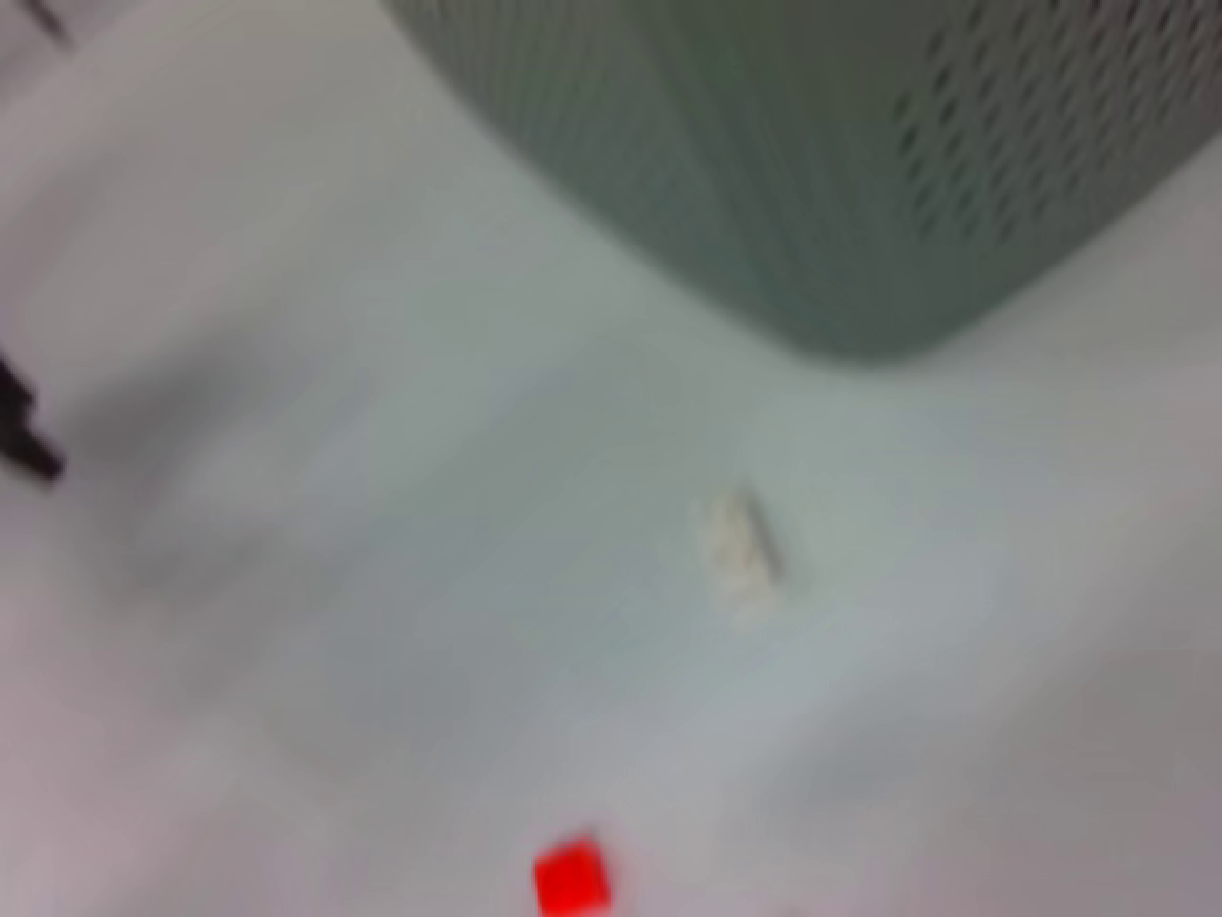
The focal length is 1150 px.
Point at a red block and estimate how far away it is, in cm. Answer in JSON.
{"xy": [569, 881], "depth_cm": 29.6}
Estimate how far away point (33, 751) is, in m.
0.387
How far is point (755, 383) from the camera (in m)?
0.352
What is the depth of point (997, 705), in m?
0.281
